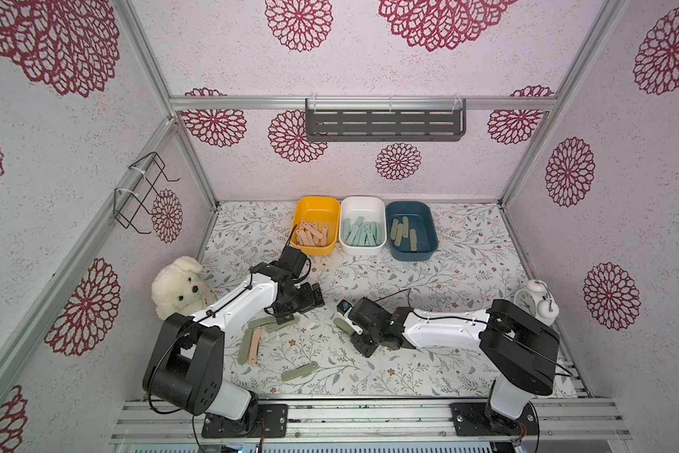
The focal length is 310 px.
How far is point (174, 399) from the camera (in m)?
0.436
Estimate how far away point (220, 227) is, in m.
1.166
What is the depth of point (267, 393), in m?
0.805
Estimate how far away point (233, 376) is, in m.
0.825
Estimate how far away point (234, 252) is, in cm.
108.7
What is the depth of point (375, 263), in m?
1.052
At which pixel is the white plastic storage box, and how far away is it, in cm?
(372, 209), 117.0 cm
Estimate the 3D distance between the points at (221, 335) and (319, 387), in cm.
45.7
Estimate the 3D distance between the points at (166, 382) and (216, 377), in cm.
6.6
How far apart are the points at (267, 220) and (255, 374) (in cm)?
55.7
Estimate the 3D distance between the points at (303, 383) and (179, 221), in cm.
66.8
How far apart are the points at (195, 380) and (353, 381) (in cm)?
48.8
